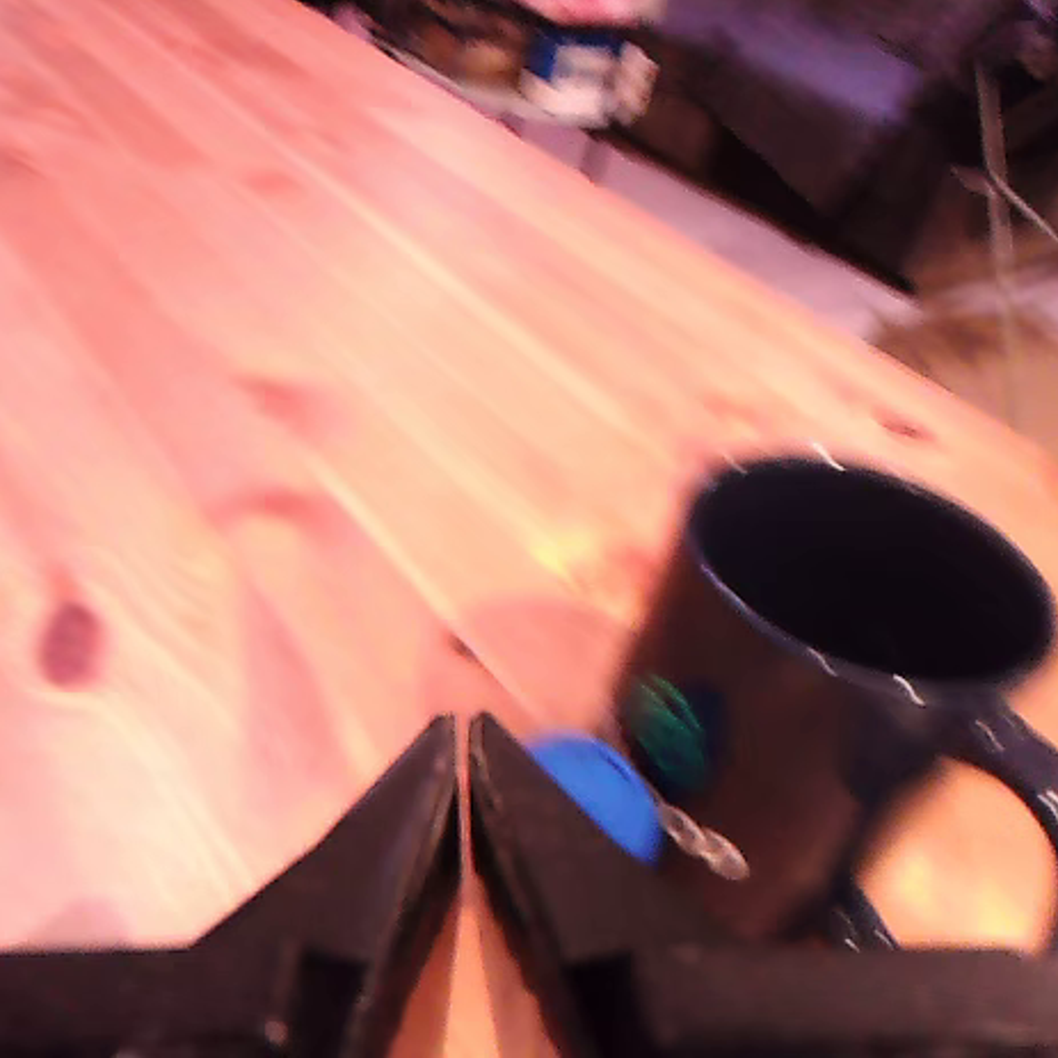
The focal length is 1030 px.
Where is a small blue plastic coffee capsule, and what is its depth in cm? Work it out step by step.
Pixel: (590, 771)
Endpoints: (556, 737), (659, 840)
Apparent span = √((659 − 556)² + (840 − 737)²) = 146 px
Actual span ≈ 3.1 cm
Distance = focal length × actual span ÷ apparent span = 1030 × 3.1 ÷ 146 = 21.9 cm
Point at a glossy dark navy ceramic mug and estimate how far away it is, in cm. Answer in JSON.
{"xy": [839, 634], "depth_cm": 28.8}
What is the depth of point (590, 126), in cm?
264.3
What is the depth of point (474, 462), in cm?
40.0
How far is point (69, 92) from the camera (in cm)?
63.8
